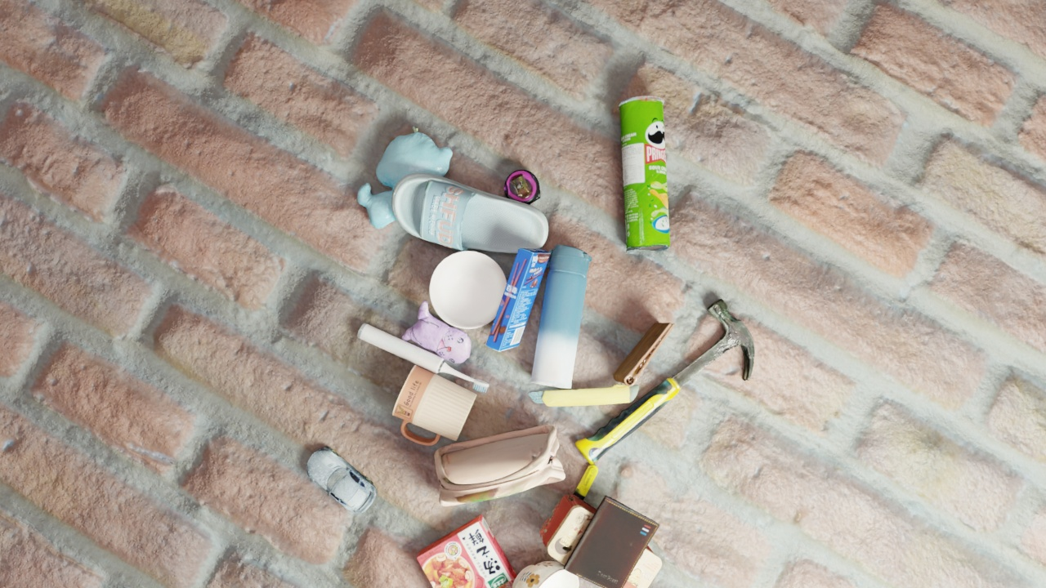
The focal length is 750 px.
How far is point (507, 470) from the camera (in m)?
1.014
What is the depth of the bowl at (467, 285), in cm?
116.1
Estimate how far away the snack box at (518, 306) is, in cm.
113.3
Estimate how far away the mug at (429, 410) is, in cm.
114.7
